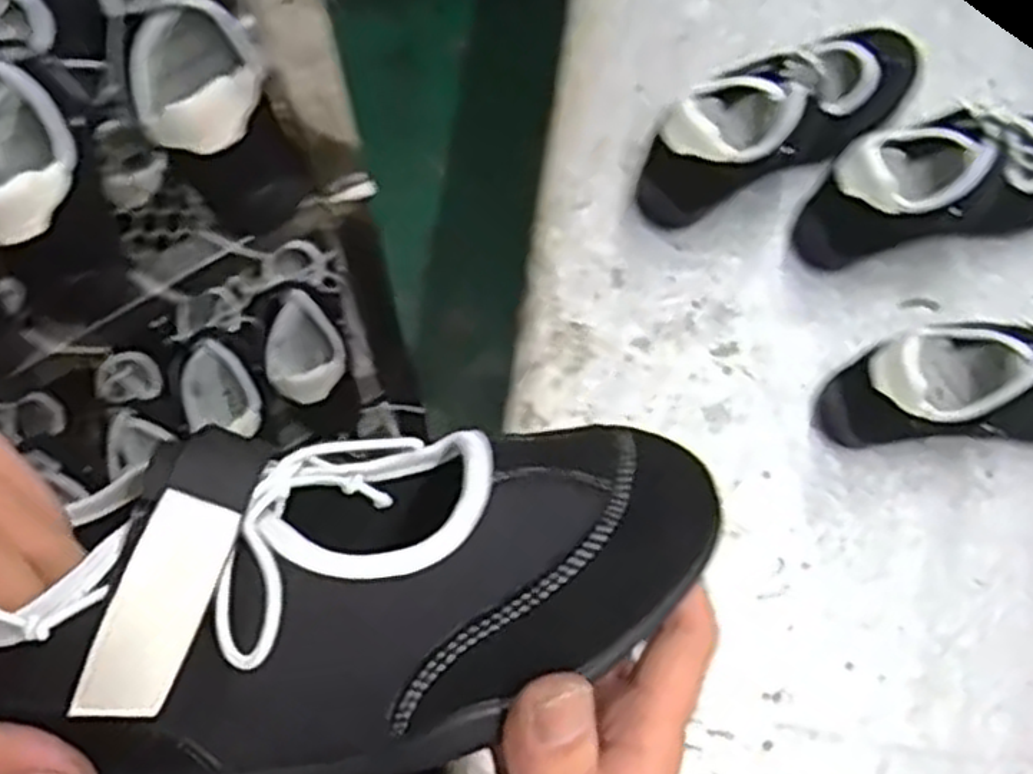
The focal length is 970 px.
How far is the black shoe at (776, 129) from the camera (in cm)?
71.6
